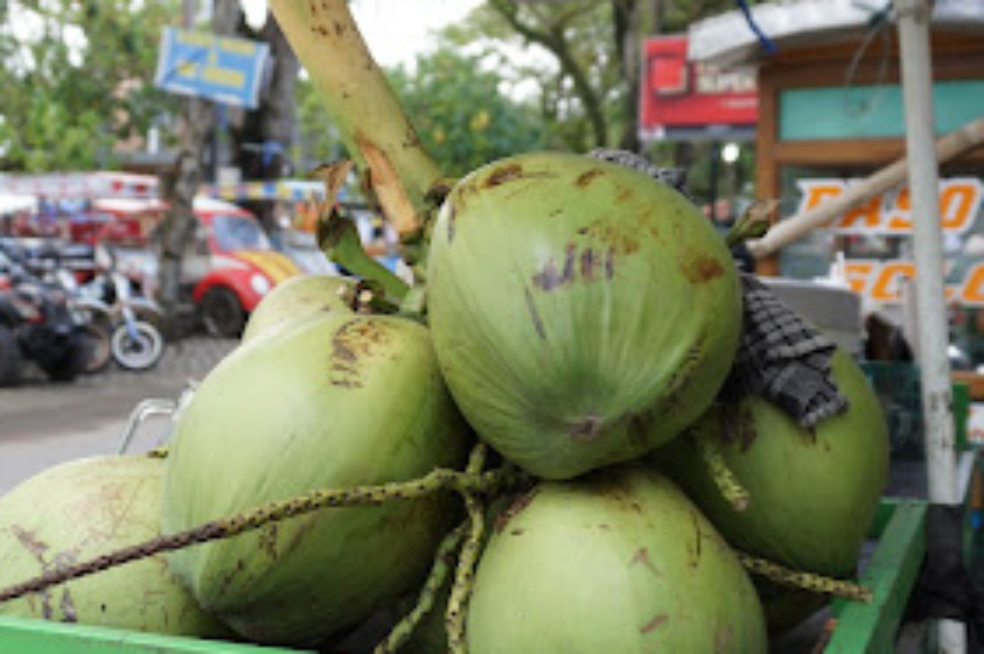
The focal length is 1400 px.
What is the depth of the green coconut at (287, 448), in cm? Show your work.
Endpoints: (316, 314), (314, 646)
Real size ≈ 29.0 cm
Apparent size = √((316 - 314)² + (646 - 314)²) = 332 px
Distance from the camera = focal length · real size / apparent size = 1400 · 29.0 / 332 = 122.3 cm
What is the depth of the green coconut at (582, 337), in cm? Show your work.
Endpoints: (568, 153), (568, 480)
Real size ≈ 28.2 cm
Apparent size = 480 - 153 = 327 px
Distance from the camera = focal length · real size / apparent size = 1400 · 28.2 / 327 = 120.7 cm
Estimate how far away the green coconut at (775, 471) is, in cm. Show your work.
Endpoints: (716, 527), (880, 401)
Real size ≈ 20.0 cm
Apparent size = √((880 - 716)² + (527 - 401)²) = 207 px
Distance from the camera = focal length · real size / apparent size = 1400 · 20.0 / 207 = 135.3 cm
